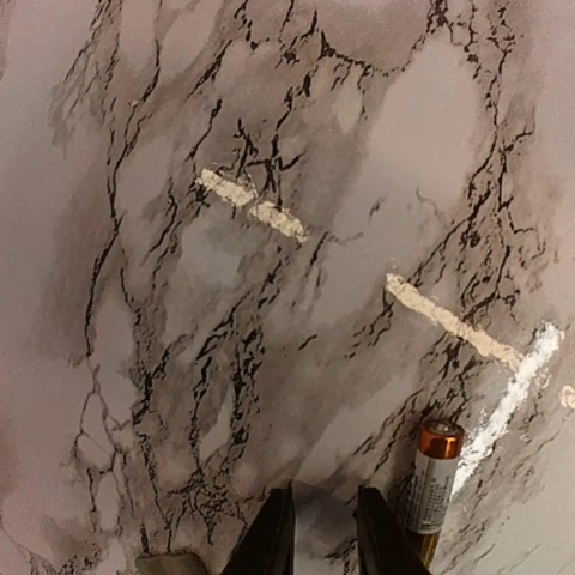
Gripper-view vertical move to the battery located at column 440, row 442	up
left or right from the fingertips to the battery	right
